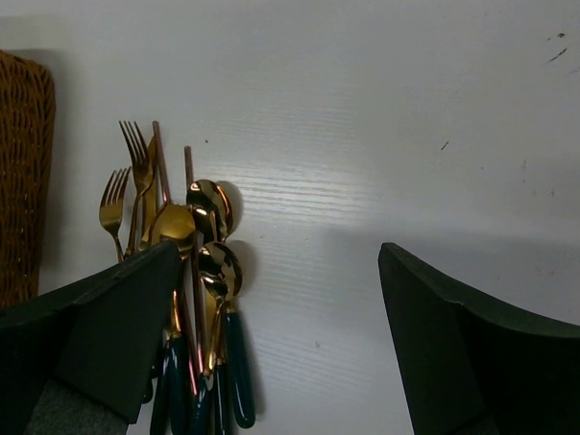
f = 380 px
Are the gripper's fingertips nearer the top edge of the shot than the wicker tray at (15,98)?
No.
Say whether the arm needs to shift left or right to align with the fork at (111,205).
Left.
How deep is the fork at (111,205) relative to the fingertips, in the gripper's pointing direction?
Around 110 mm.
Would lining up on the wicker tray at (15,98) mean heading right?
No.
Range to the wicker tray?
Around 313 mm.
